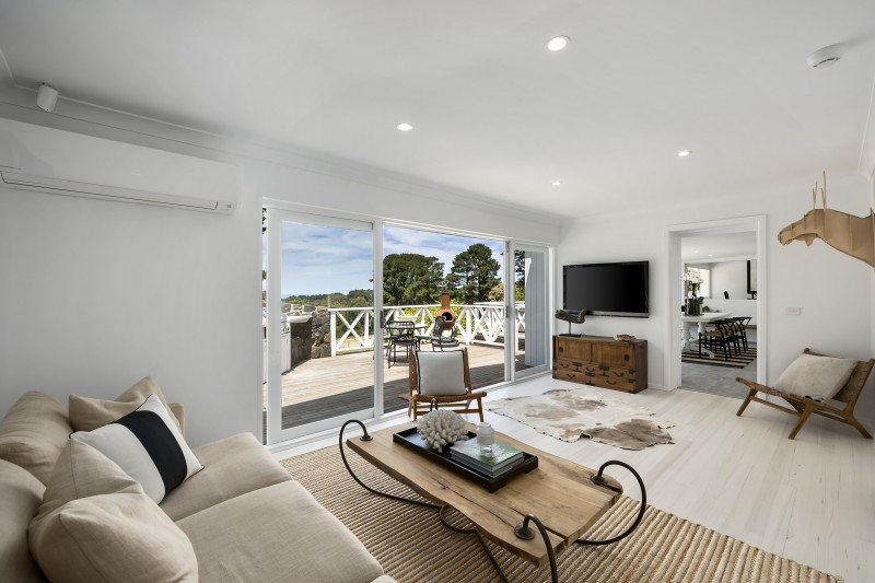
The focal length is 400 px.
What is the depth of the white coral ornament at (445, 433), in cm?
231.4
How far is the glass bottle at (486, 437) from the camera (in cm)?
210.7
